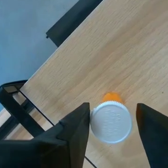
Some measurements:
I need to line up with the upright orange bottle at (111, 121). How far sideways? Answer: Left by 0.2 inches.
